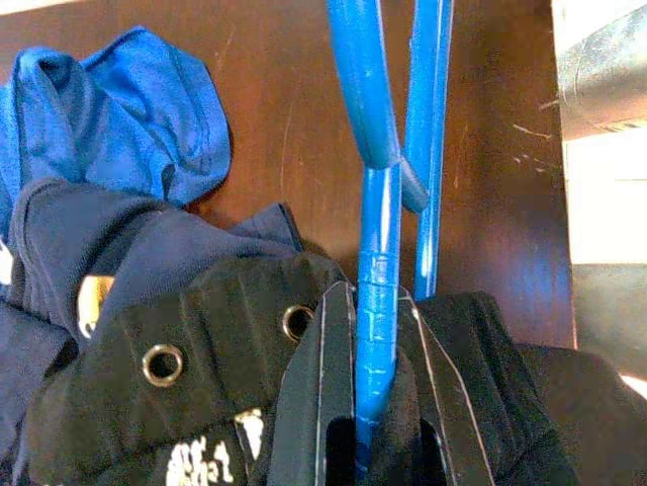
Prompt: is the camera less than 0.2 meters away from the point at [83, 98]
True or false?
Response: false

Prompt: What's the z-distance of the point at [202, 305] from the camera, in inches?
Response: The camera is 5.0 inches from the point at [202, 305].

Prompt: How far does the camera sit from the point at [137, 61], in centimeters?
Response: 27.3 centimeters, roughly.

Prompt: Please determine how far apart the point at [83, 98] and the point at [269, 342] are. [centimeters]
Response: About 23.3 centimeters, straight-line.

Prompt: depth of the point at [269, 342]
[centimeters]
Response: Close to 12.3 centimeters.

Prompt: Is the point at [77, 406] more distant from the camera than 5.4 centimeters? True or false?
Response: true

